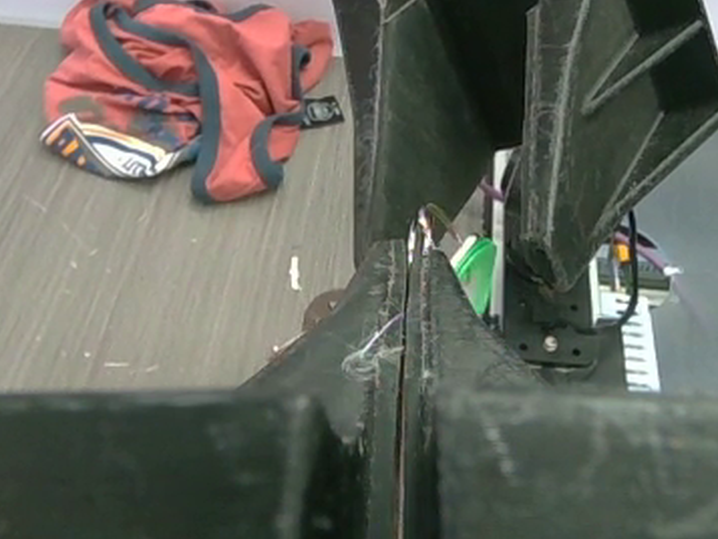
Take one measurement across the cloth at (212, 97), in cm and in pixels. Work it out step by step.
Actual size ≈ 22.8 cm
Edges: (65, 60), (302, 121)
Apparent size = √((302 - 65)² + (121 - 60)²) = 245 px
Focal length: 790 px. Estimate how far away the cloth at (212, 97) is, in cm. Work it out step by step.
Distance = focal length × actual size / apparent size = 790 × 22.8 / 245 = 73.5 cm
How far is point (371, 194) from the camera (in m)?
0.171
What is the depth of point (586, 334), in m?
0.605
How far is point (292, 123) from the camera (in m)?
0.739
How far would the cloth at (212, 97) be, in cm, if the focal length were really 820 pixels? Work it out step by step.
Distance = focal length × actual size / apparent size = 820 × 22.8 / 245 = 76.3 cm
